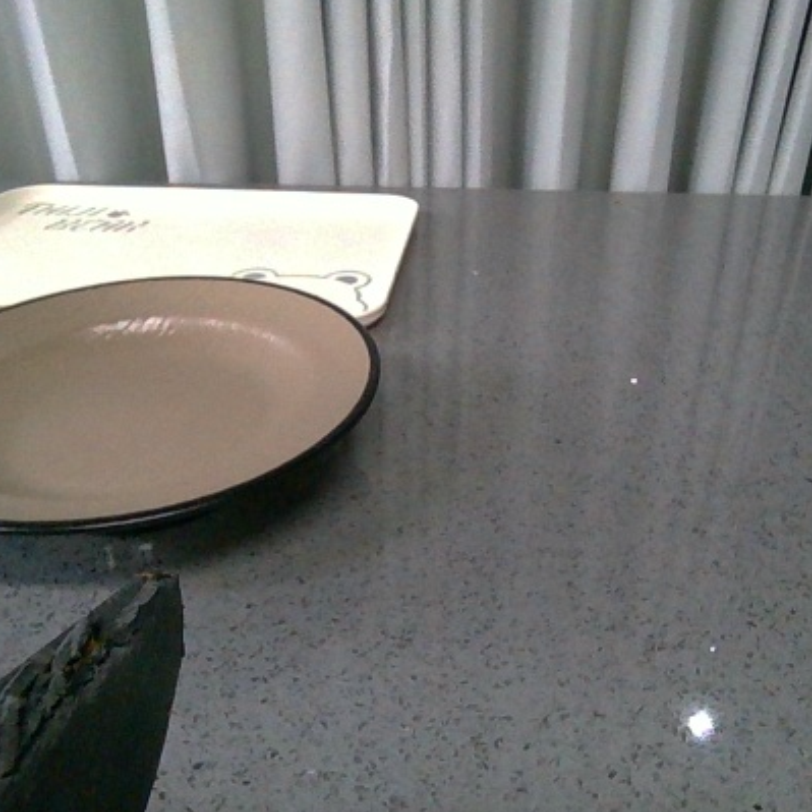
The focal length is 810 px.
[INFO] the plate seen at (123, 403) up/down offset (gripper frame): down: 12.3 centimeters
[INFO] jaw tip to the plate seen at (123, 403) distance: 33.3 centimeters
